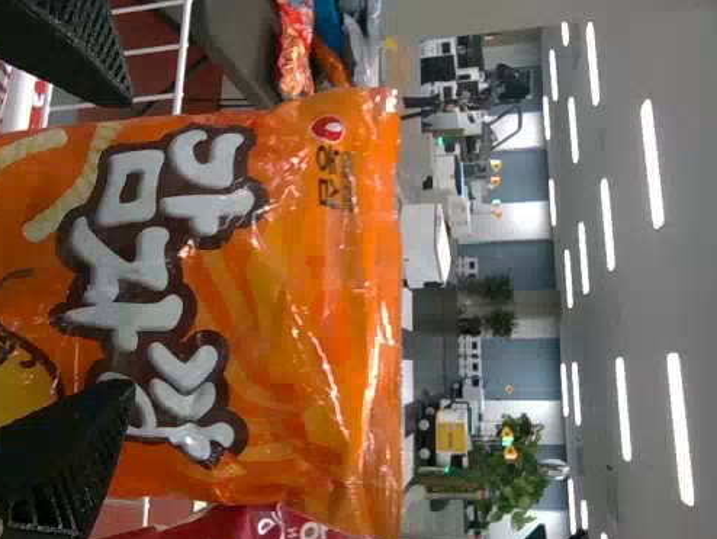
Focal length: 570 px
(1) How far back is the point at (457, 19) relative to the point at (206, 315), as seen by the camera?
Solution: about 1.810 metres
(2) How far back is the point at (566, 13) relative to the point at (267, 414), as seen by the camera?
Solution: about 1.733 metres
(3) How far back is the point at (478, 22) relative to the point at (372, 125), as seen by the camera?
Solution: about 1.780 metres
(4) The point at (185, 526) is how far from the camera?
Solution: about 0.210 metres
